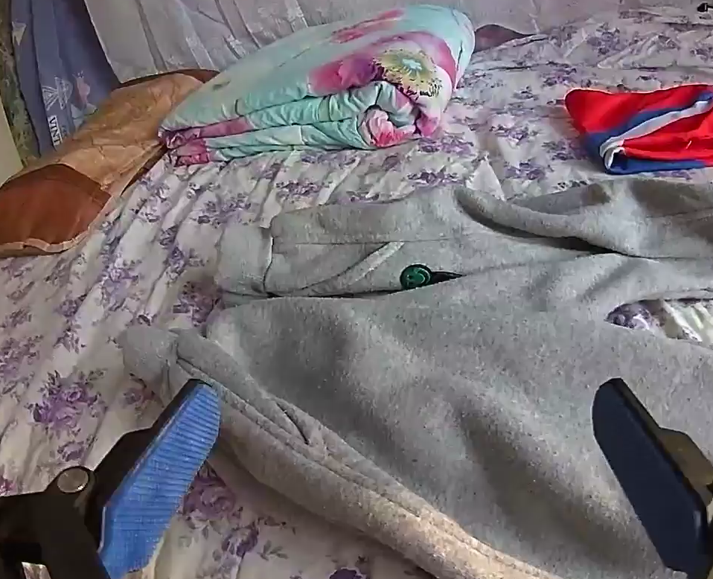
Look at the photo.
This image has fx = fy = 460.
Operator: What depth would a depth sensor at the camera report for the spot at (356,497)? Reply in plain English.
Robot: Somewhere near 15.8 cm.
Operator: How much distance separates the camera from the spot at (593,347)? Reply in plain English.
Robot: 20.7 cm or so.
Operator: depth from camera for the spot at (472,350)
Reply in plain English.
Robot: Estimated at 22.1 cm.
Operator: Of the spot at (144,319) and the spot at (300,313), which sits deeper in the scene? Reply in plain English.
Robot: The spot at (144,319), by depth.
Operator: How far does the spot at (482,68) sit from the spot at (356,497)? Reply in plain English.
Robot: Best guess: 77.0 cm.
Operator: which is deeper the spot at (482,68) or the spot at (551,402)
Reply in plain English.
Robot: The spot at (482,68), I'd say.
